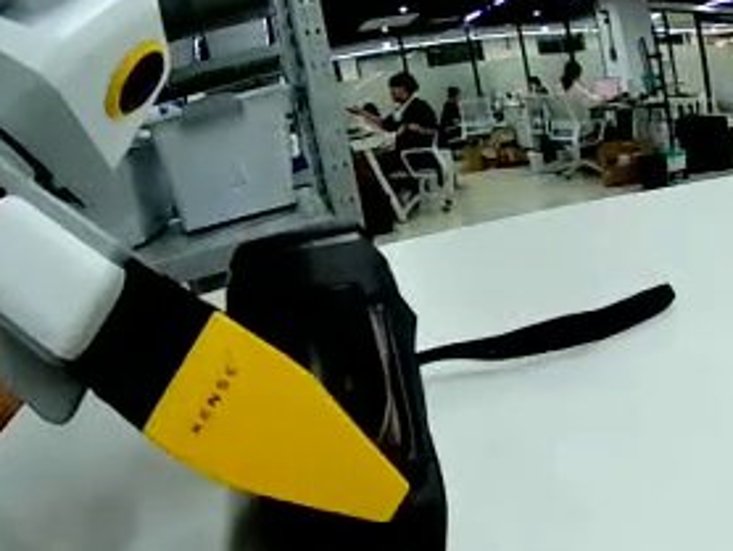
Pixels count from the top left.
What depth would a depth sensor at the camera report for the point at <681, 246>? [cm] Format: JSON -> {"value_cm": 33}
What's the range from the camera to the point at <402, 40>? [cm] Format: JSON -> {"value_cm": 545}
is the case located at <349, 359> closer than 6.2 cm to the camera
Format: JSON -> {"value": false}
